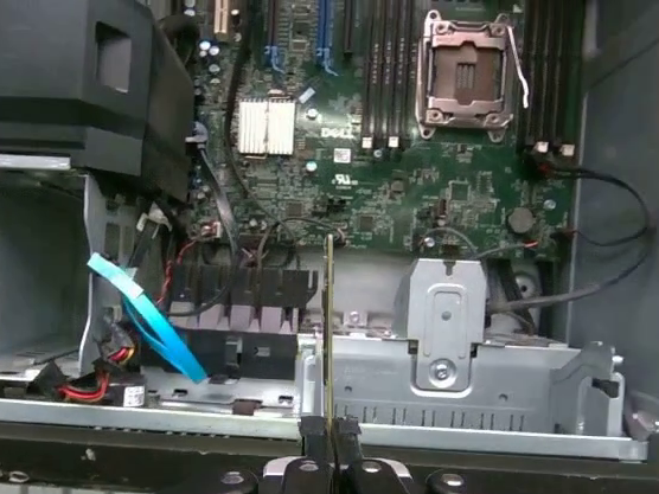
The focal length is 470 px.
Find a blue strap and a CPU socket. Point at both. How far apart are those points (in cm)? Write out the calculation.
Blue strap: pixel (186, 366), depth ≈ 25.6 cm
CPU socket: pixel (466, 83), depth ≈ 37.1 cm
Offset in the image plane ≈ 28.6 cm
Depth offset = 37.1 − 25.6 = 11.5 cm
Total distance = √(offset in the image plane² + depth offset²) = √(28.6² + 11.5²) = 30.8 cm
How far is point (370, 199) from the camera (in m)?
0.380
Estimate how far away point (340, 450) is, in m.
0.128
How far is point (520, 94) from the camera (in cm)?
37.2
